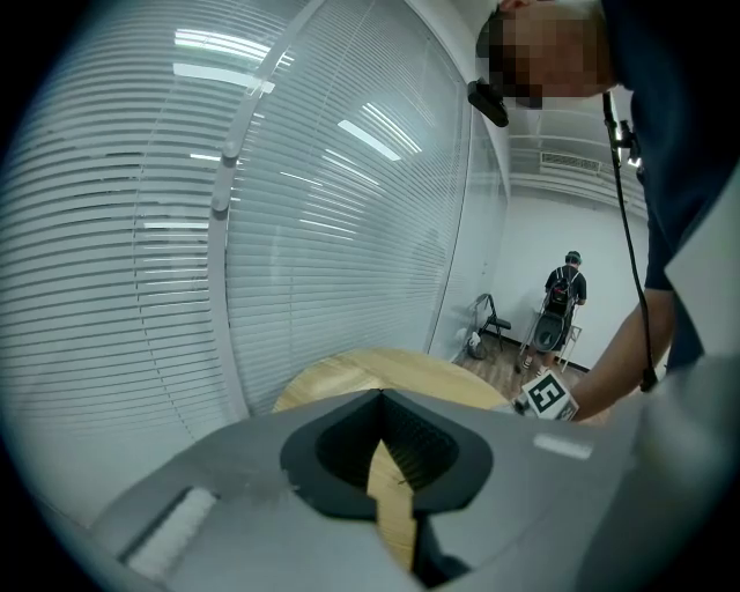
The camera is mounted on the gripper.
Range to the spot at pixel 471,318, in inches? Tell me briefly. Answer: The depth of the spot at pixel 471,318 is 80.3 inches.
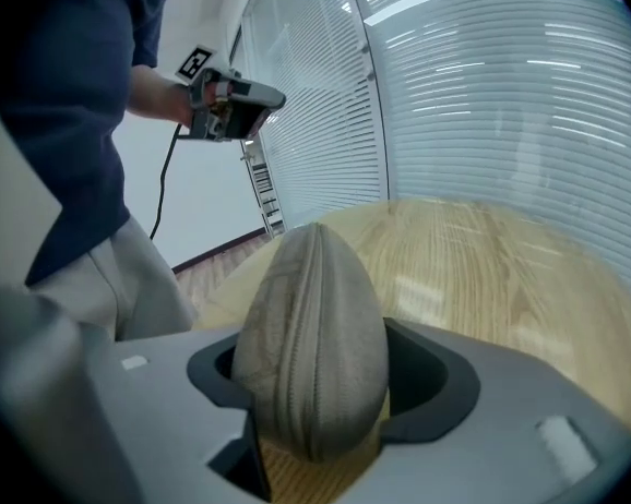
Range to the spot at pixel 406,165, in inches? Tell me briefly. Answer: The depth of the spot at pixel 406,165 is 16.1 inches.
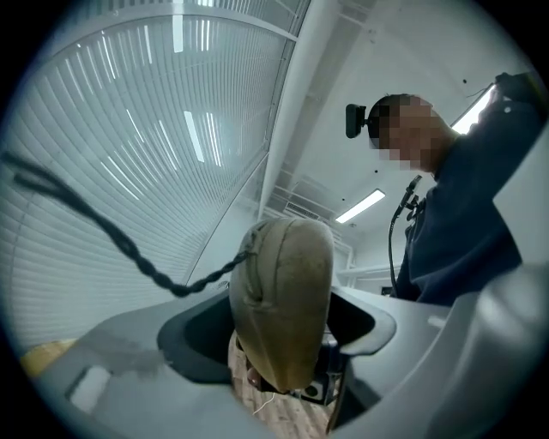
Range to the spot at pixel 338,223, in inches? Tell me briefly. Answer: The depth of the spot at pixel 338,223 is 140.5 inches.
